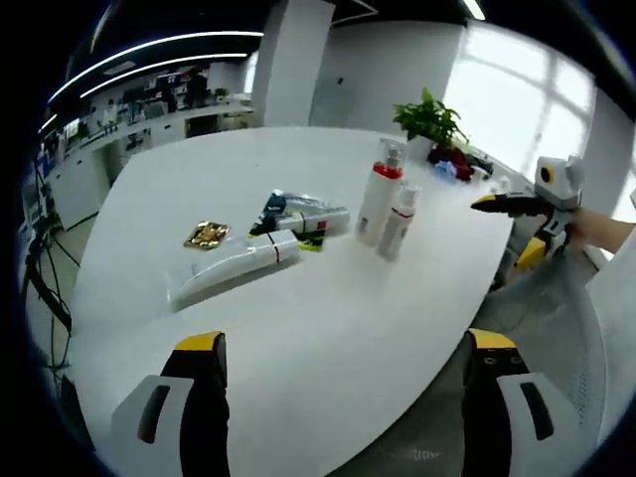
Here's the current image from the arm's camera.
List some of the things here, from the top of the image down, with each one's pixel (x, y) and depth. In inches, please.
1. green potted plant: [220, 93]; 140.4 in
2. green potted plant: [428, 122]; 31.9 in
3. light blue object: [445, 170]; 31.4 in
4. white bottle: [385, 181]; 10.9 in
5. white bottle: [401, 215]; 10.9 in
6. white squeeze tube: [332, 220]; 13.3 in
7. white squeeze tube: [235, 258]; 9.2 in

